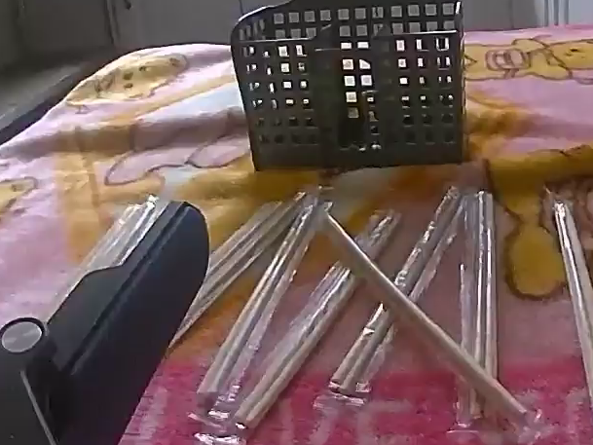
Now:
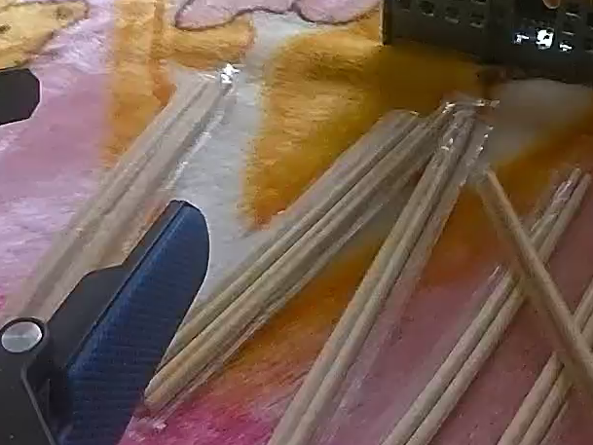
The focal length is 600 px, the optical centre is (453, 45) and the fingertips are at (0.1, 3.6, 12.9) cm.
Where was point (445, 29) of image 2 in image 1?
[293, 152]
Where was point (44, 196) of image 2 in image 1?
[34, 287]
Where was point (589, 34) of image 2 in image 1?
[389, 131]
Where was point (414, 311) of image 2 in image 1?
[290, 297]
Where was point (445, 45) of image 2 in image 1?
[296, 164]
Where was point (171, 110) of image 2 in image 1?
[115, 228]
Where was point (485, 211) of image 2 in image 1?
[330, 240]
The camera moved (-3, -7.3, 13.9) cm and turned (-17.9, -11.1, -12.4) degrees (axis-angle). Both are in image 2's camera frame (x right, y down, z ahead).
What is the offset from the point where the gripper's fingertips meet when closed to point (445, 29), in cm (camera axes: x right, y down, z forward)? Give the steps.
Same point in image 1: (293, 152)
Lens distortion: small
Corrected for the turn = (293, 152) rotated by (17.9, 11.1, 12.4) degrees = (414, -60)
Parallax in y = -60 - 29 = -89 px
Pixels from centre = -60 - 45 = -105 px
Depth = (focal length × move down - pixels from centre × move ahead) / parallax = (600 × (-7.3) - (-105) × 13.9) / (-89) = (-4380 - (-1459.5)) / (-89) = -2920.5 / (-89) = 32.8 cm
Right of the camera = (x - centre x) × depth / focal length = (445 - 453) × 32.8 / 600 = -0.4 cm
Down from the camera = (y - centre y) × depth / focal length = (29 - 45) × 32.8 / 600 = -0.9 cm
Offset = (right, down, depth) - fingertips = (-0.4, -0.9, 32.8) - (0.1, 3.6, 12.9) = (-0.5, -4.5, 19.9) cm
Between the fingers? no
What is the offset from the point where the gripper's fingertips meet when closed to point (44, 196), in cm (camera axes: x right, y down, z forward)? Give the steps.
Same point in image 1: (34, 287)
Lens distortion: too large to triangulate
Depth by eye ≈ 22.2 cm
Right of the camera ≈ -18.8 cm
Down from the camera ≈ 6.9 cm
Offset = (right, down, depth) - fingertips = (-18.8, 6.9, 22.2) - (0.1, 3.6, 12.9) = (-18.9, 3.3, 9.3) cm
Between the fingers? no
